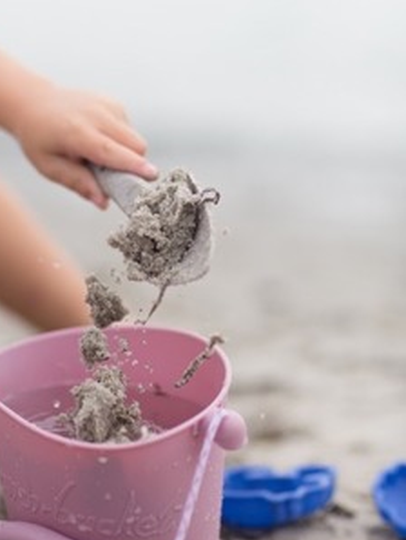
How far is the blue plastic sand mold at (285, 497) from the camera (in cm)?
143.6
